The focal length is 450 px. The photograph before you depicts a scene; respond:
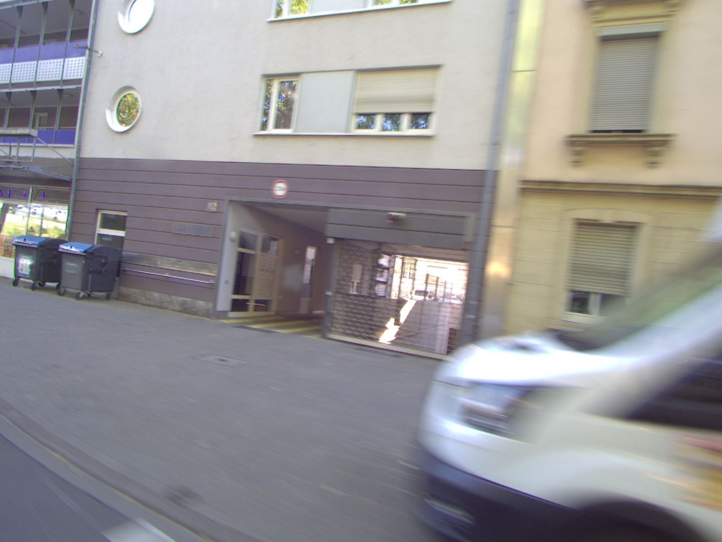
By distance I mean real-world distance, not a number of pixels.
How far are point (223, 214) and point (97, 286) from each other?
3.87 metres

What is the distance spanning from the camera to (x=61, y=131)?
16191 millimetres

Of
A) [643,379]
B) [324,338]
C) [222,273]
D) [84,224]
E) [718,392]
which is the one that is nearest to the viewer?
[718,392]

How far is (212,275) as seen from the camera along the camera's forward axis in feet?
36.8

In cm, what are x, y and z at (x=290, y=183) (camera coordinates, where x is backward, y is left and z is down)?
(-1057, 170, -199)

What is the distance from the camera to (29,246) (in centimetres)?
1194

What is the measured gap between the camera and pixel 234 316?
1209 cm

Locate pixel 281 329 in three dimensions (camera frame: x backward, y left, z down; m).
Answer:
(-11.06, 2.01, 1.42)

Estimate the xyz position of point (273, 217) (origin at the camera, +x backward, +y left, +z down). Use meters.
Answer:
(-13.18, 2.61, -1.54)

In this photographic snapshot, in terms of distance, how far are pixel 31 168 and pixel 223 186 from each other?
7525mm

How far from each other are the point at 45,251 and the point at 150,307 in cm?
334

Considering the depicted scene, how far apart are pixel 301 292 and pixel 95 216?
6.62 meters

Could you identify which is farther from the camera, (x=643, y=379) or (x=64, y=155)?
(x=64, y=155)

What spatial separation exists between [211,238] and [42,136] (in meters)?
7.53

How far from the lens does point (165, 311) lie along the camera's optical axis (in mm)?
11600

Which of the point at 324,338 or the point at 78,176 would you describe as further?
the point at 78,176

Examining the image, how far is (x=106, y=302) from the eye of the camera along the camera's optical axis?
1179cm

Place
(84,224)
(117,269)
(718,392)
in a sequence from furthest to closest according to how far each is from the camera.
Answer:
(84,224), (117,269), (718,392)

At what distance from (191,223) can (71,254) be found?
3119 mm

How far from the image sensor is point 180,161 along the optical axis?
1179 cm

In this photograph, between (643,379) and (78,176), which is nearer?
(643,379)

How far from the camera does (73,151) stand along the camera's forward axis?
1324 centimetres

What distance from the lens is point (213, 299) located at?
11175 mm
